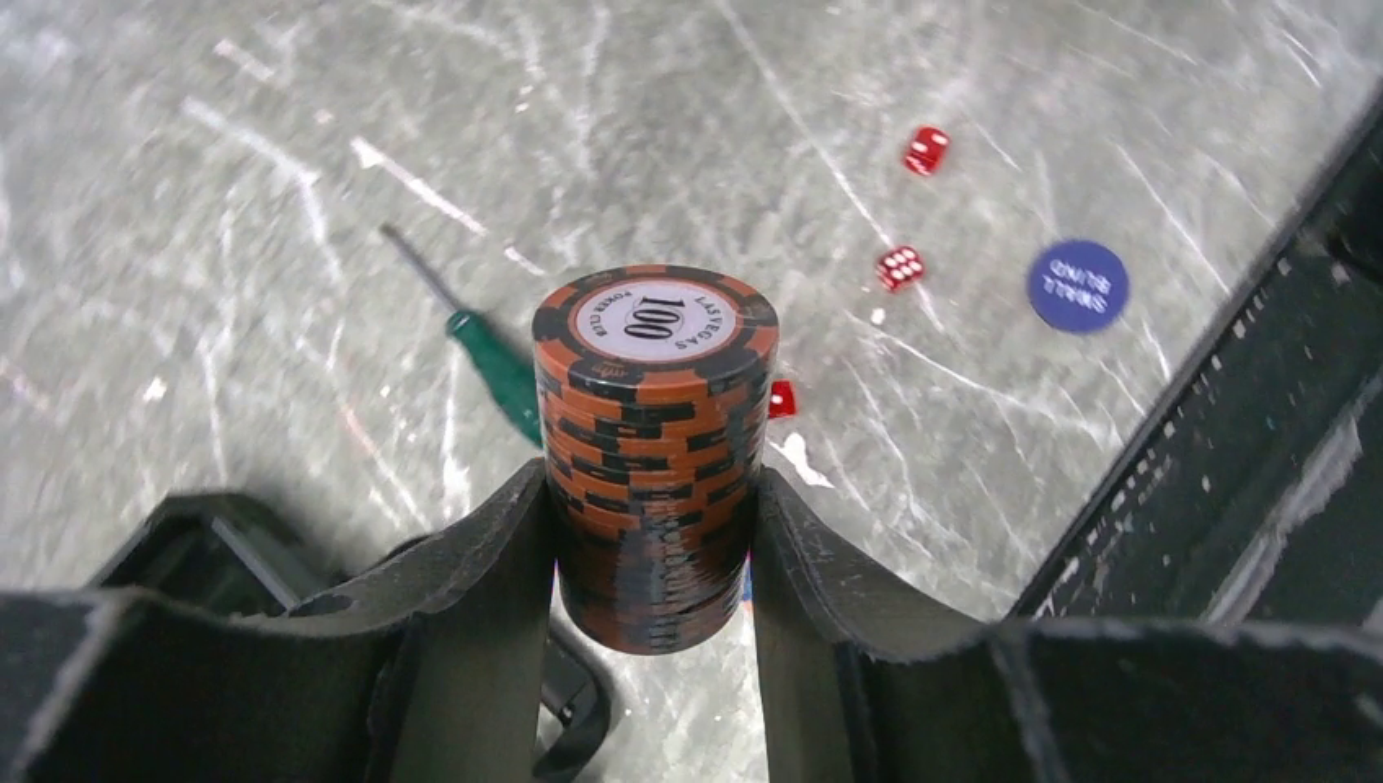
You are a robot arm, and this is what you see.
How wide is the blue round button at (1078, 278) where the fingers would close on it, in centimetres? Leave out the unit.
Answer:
4.8
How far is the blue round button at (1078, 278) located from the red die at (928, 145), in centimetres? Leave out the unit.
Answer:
10.0
